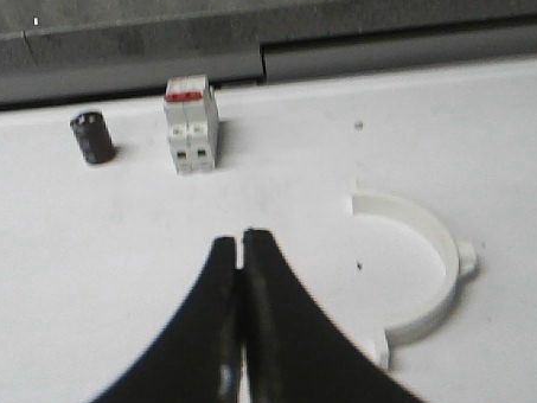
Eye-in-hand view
**With the black cylinder as the goal, is the required motion of the white breaker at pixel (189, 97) to the left or to the right in the image?
[A] right
[B] left**
[B]

**Assess: does a 200 millimetres forward motion of the gripper leave the fingertips short of the white breaker?
[A] Yes
[B] No**
[A]

